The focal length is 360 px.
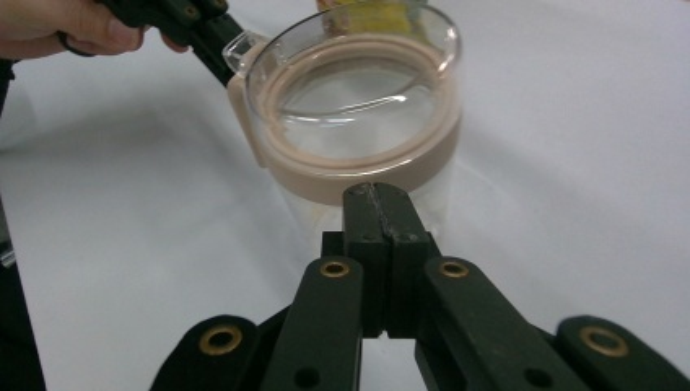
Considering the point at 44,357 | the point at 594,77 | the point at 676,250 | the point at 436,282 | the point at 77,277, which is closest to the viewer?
the point at 436,282

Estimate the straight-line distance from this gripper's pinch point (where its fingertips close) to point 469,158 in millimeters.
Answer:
136

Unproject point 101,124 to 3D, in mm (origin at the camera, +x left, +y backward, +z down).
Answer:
(215, -311, -62)

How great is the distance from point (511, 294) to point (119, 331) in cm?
20.9

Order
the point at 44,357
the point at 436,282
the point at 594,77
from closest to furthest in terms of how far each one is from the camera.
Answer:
the point at 436,282 → the point at 44,357 → the point at 594,77

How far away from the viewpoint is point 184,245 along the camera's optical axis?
221 mm

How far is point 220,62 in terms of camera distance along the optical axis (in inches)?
7.59

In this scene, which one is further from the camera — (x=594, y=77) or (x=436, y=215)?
(x=594, y=77)

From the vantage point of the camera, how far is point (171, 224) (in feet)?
0.764

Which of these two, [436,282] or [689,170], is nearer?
[436,282]

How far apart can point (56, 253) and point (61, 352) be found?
2.90 inches

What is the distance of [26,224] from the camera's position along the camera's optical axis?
0.838ft

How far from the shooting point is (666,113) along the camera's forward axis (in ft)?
0.725

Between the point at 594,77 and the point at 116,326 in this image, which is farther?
the point at 594,77

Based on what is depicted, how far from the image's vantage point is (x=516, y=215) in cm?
19.6

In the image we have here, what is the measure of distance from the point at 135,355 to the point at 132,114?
216mm

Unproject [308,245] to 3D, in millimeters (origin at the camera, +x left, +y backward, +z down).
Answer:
(21, -203, 29)

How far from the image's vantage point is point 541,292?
0.170 metres

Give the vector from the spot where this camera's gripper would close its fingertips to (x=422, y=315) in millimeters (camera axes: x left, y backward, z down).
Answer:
(-7, 40, 18)

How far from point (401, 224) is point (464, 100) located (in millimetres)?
205

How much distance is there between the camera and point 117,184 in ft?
0.865

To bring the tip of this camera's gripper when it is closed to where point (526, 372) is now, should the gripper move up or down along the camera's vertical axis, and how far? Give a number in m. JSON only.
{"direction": "down", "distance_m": 0.017}

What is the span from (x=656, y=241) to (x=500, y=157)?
8.8 cm

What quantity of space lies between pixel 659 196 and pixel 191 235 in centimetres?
27.1

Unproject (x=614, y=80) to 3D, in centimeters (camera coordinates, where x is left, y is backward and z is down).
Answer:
(-18.9, -24.5, -8.0)

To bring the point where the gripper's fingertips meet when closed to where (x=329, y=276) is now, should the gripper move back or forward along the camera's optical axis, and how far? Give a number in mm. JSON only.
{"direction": "back", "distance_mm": 45}

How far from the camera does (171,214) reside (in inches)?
9.37
